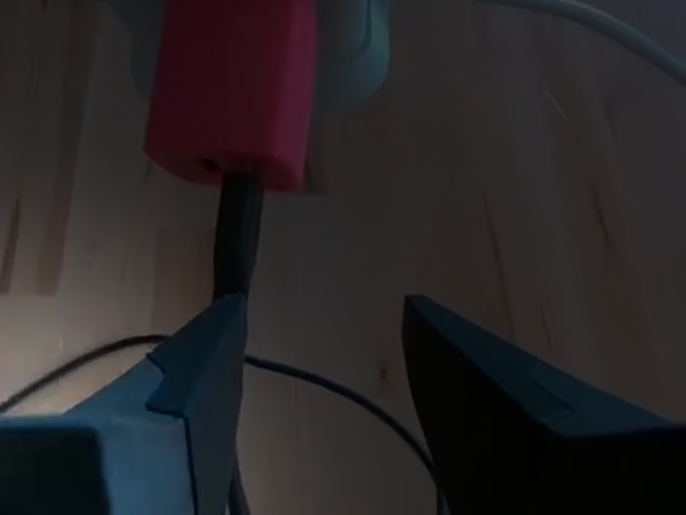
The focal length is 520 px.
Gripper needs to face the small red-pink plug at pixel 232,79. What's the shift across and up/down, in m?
That's 0.022 m to the left and 0.047 m up.
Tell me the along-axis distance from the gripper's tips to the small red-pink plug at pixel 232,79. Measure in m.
Approx. 0.015 m.
